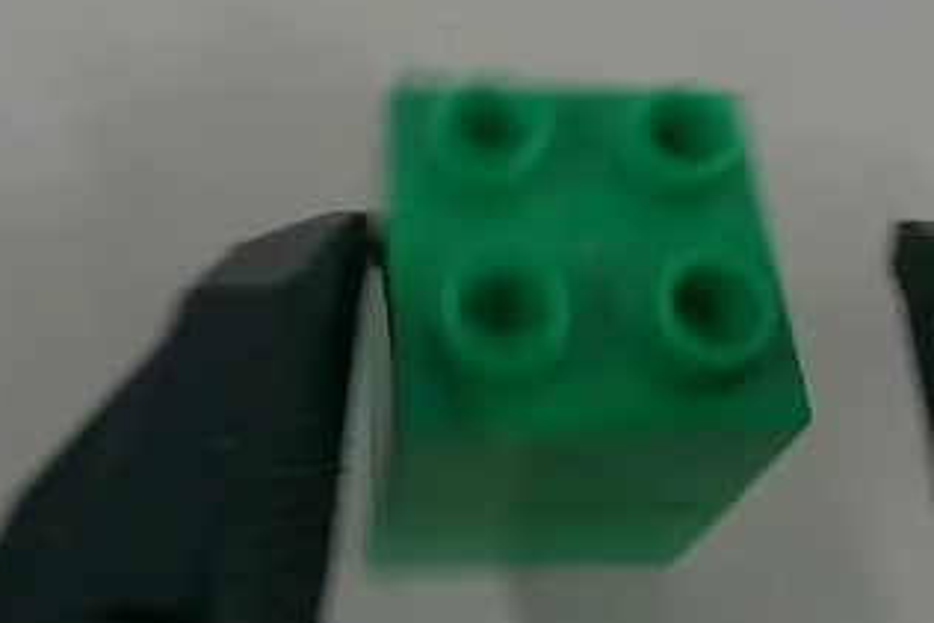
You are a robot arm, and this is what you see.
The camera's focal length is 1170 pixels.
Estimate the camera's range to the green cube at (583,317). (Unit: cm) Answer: About 9 cm.
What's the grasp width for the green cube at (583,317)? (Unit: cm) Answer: About 3 cm.
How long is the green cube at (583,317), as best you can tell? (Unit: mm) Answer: About 44 mm.
